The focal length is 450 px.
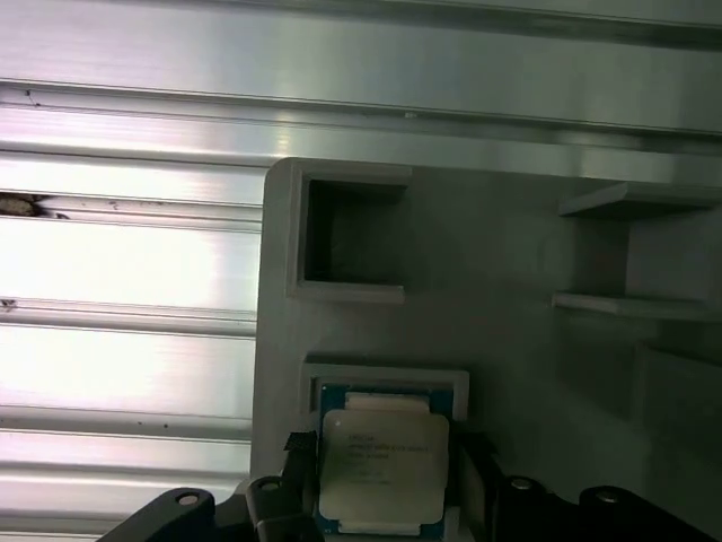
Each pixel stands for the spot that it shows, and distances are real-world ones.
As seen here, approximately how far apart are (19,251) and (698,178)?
10.15 inches

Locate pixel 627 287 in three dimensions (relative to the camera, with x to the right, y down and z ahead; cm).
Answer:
(9.8, 0.4, 16.3)

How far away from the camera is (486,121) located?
0.546 feet

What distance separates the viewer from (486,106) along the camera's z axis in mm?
166

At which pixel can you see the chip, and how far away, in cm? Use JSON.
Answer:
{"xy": [384, 456], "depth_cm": 14.3}

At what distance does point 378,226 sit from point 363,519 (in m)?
0.099

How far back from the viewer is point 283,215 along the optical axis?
0.160m

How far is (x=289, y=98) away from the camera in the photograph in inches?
6.45

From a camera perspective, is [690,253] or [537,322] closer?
[690,253]

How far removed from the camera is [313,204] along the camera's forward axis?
13.4 centimetres

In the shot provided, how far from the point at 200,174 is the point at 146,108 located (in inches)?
1.23

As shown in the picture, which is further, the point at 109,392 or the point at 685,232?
the point at 109,392

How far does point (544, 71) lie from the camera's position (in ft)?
0.544

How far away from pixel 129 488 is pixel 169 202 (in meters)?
0.110

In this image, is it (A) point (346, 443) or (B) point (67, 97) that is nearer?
(A) point (346, 443)

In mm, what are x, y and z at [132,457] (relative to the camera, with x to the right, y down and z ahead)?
(-87, 69, 169)

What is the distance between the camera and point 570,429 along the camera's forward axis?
0.166 metres

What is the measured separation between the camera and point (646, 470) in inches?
6.60
